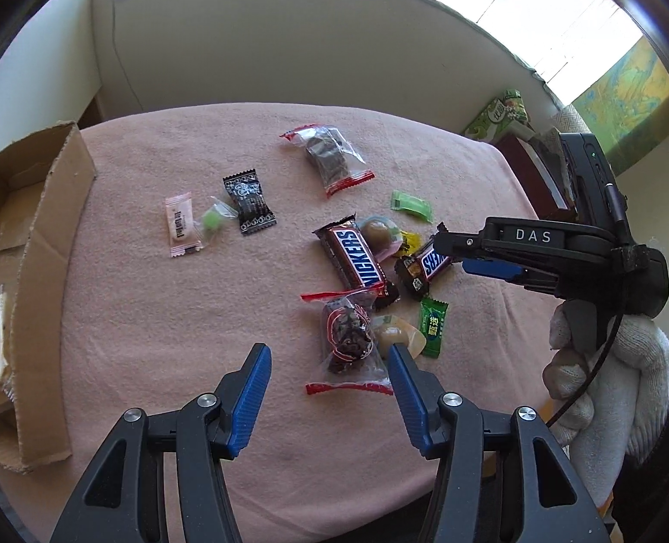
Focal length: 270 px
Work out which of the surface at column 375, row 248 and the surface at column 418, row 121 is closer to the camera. The surface at column 375, row 248 is in front.
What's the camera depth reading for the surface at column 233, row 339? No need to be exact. Approximately 159 mm.
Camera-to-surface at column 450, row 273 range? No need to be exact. Roughly 235 mm.
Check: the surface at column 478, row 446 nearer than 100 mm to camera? yep
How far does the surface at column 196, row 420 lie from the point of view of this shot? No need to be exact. The depth is 63 mm.
